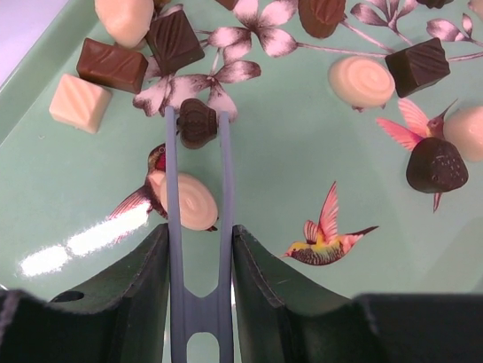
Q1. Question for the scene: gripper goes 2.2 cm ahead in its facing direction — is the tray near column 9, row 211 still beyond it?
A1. Yes.

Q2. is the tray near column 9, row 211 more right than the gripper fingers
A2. No.

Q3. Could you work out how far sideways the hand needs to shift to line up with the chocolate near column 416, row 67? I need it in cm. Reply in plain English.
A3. Relative to the jaws, the side-to-side position of the chocolate near column 416, row 67 is 12.3 cm to the right.

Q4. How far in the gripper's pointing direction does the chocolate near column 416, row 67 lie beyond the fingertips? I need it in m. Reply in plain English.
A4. To be level with the chocolate near column 416, row 67, the gripper must still advance 0.097 m.

